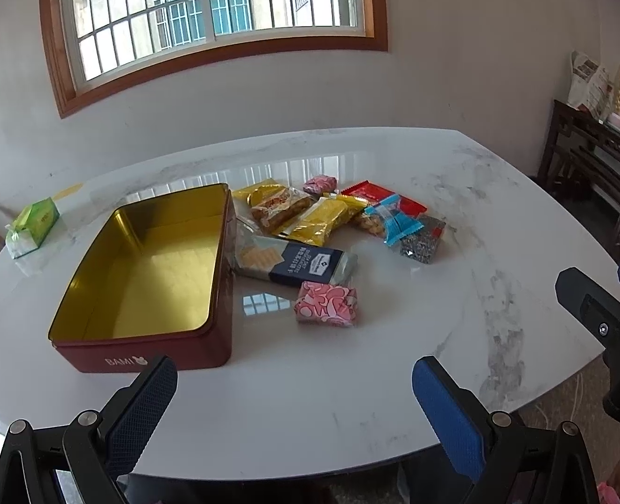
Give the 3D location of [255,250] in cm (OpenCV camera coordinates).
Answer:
(-5.6, -0.2, 29.4)

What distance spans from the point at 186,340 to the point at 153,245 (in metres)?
0.217

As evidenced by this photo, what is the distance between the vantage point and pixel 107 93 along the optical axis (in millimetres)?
869

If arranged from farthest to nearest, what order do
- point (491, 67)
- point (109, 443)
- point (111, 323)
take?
point (491, 67)
point (111, 323)
point (109, 443)

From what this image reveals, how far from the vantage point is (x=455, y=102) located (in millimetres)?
1247

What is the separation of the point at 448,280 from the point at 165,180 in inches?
20.85

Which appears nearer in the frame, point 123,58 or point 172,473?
point 172,473

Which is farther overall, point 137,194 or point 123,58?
point 123,58

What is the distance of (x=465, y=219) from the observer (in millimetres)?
357

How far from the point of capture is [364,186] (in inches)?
16.04

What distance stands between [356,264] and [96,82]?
4.745 ft

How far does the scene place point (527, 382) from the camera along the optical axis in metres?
0.175

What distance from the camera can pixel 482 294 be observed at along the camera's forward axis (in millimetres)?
254

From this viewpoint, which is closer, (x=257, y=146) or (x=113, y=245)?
(x=113, y=245)

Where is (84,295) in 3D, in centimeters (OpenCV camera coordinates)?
(-24.8, 4.4, 24.2)

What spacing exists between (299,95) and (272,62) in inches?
7.58

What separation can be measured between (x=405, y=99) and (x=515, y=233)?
1.140 metres

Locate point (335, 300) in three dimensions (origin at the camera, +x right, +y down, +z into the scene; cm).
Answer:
(2.1, 3.8, 22.8)

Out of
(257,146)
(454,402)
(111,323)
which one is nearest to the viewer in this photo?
(454,402)

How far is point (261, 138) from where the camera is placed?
0.657 metres

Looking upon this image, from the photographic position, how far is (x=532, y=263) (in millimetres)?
286

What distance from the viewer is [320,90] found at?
1.119 metres

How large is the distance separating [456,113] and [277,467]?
5.473 ft
